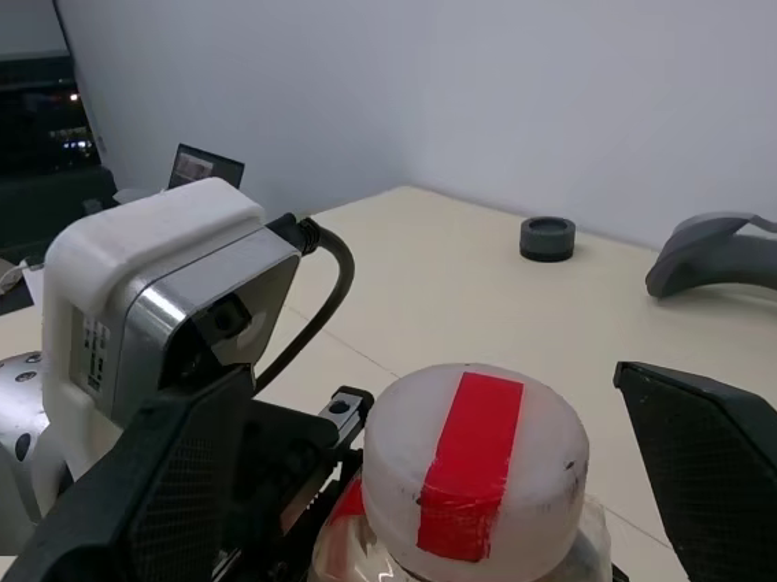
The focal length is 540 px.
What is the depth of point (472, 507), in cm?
7.7
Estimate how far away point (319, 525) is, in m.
0.135
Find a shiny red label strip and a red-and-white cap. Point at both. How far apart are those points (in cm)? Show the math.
Shiny red label strip: pixel (465, 479), depth: about 7.8 cm
Red-and-white cap: pixel (477, 451), depth: about 8.2 cm
Difference in the image plane: about 0.4 cm
Depth difference = 8.2 - 7.8 = 0.4 cm
Total distance = sqrt(difference in the image plane^2 + depth difference^2) = sqrt(0.4^2 + 0.4^2) = 0.6 cm
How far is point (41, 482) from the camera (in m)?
0.159
